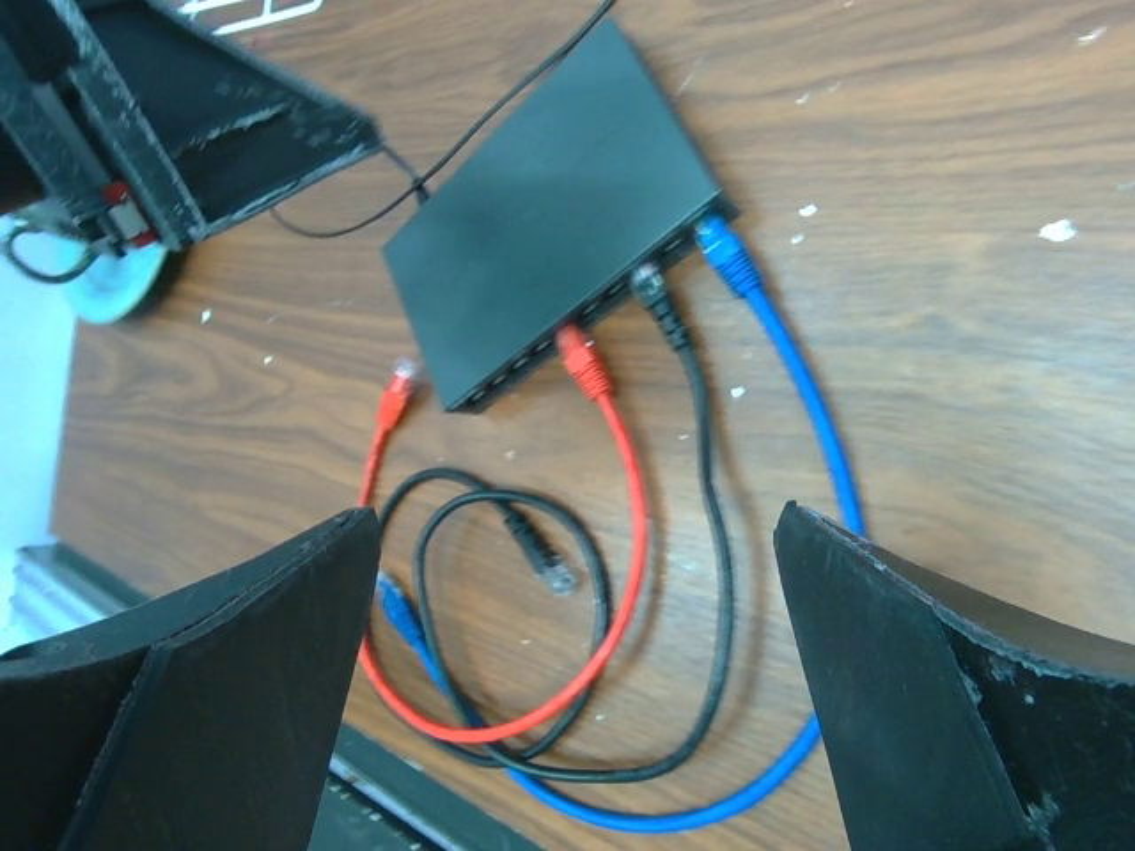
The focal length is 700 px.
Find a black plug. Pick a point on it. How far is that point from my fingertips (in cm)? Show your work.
Where the fingertips would meet: pixel (575, 520), depth ~ 14.9 cm
Black plug: pixel (648, 284), depth ~ 28.2 cm
Ahead = object depth - fingertip depth = 28.2 - 14.9 = 13.3 cm
Right of the fingertips ~ 2.8 cm
Down from the fingertips ~ -7.9 cm
Straight-line distance = sqrt(ahead**2 + right**2 + down**2) = sqrt(13.3**2 + 2.8**2 + (-7.9)**2) = 15.7 cm
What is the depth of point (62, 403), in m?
0.642
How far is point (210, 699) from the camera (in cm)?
8.3
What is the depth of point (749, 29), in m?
0.280
